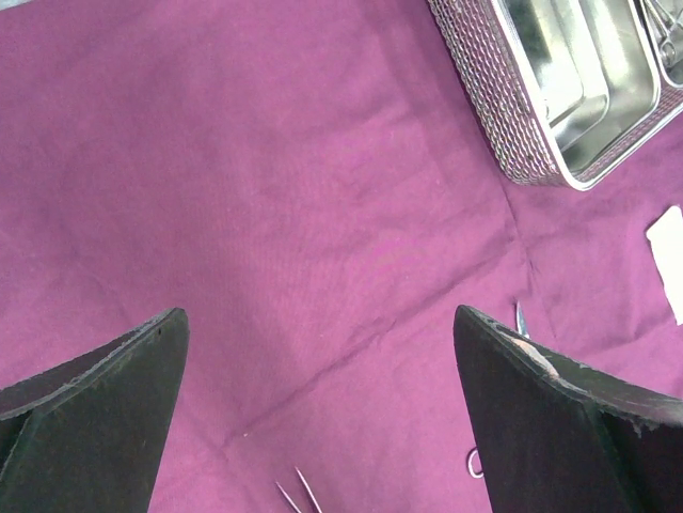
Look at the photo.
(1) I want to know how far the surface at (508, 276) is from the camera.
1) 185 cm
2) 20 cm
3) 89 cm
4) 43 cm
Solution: 4
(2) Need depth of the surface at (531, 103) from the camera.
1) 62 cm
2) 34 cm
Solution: 2
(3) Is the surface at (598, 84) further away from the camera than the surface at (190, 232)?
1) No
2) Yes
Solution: 2
